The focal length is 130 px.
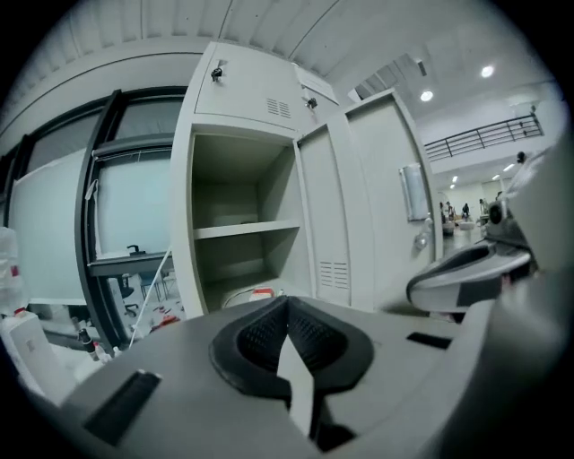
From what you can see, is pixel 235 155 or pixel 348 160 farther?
pixel 235 155

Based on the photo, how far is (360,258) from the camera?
232 mm

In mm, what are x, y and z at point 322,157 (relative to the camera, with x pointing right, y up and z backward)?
(82, 165, -282)

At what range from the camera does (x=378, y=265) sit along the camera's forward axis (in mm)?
220

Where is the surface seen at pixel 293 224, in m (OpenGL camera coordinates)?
(0.020, 0.013, -0.361)

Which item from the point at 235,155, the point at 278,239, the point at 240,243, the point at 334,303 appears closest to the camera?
the point at 334,303

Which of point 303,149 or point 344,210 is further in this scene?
point 303,149

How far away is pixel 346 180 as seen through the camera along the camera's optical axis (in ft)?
0.79

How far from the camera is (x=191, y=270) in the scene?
19.3 cm

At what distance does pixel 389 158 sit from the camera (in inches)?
7.37

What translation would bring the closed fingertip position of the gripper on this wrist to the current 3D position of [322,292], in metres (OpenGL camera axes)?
(0.083, -0.106, -0.206)

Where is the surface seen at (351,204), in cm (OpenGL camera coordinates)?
(12.2, 4.7, -23.9)

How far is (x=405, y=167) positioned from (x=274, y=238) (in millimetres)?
456

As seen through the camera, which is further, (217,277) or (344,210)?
(217,277)

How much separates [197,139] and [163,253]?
2.756 feet

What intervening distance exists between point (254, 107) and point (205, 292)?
1.981 feet

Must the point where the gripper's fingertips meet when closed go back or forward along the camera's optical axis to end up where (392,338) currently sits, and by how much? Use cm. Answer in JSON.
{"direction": "back", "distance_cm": 6.9}

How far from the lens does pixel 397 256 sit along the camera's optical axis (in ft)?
0.64

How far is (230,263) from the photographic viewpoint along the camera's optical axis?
0.60 m

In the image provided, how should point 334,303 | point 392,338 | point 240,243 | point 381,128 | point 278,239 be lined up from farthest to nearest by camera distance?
point 240,243 > point 278,239 > point 334,303 > point 381,128 > point 392,338

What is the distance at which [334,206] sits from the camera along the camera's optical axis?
10.75 inches

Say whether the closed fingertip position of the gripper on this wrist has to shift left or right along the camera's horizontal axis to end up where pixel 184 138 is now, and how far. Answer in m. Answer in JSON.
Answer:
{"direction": "left", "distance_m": 0.201}

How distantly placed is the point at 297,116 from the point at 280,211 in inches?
12.20

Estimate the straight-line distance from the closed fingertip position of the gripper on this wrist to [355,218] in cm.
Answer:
18.9

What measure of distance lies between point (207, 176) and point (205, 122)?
32.0 cm

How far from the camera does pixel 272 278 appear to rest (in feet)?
1.77

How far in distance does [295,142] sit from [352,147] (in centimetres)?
15.5
